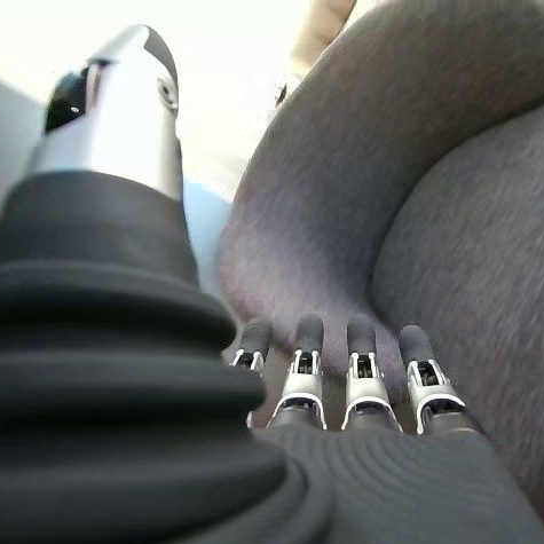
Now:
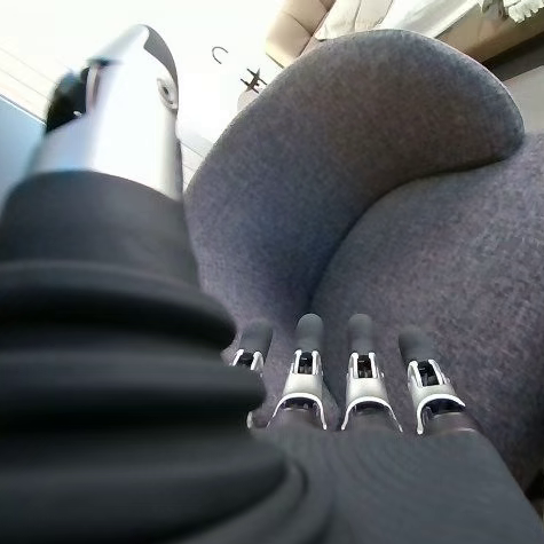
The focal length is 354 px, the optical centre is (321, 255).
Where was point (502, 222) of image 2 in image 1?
out of view
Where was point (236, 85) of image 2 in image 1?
[266, 100]
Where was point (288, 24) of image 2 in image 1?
[309, 37]
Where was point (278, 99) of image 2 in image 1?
[323, 79]
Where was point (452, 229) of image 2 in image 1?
[528, 164]
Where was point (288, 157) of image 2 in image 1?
[335, 137]
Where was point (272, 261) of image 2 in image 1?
[329, 241]
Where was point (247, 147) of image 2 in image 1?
[295, 132]
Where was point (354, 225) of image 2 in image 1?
[407, 198]
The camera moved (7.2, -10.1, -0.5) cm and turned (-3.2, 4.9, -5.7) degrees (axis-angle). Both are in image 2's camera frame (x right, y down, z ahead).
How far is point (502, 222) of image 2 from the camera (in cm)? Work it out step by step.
Same point in image 1: out of view, so can't triangulate
Estimated depth ~ 51.6 cm
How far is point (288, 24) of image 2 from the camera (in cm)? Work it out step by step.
Same point in image 1: (309, 37)
Lens distortion: too large to triangulate
Estimated depth ~ 200.9 cm
